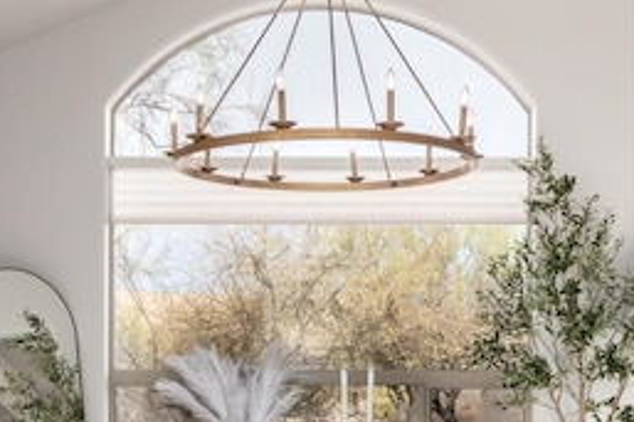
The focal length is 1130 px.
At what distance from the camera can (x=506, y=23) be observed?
242 inches

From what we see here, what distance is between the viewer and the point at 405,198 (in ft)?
19.9

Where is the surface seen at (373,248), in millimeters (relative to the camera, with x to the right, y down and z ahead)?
(307, 203, 6061)

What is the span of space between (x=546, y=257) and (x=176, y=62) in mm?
2294

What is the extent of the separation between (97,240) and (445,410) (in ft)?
6.83

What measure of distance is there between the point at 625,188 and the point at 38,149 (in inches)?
124

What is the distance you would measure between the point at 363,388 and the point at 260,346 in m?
0.60

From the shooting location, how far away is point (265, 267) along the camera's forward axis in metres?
6.07

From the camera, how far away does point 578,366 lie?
548 centimetres

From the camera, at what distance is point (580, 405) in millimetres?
5478

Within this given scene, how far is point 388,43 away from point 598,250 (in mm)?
1601

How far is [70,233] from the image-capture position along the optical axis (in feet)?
19.9

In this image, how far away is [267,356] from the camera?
4089mm

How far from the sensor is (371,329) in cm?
602

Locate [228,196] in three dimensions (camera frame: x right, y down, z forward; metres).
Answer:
(-0.47, -0.07, 6.08)

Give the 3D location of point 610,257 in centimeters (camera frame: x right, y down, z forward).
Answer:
(151, 24, 576)

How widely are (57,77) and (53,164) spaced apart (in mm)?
470

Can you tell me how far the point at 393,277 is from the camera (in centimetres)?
605
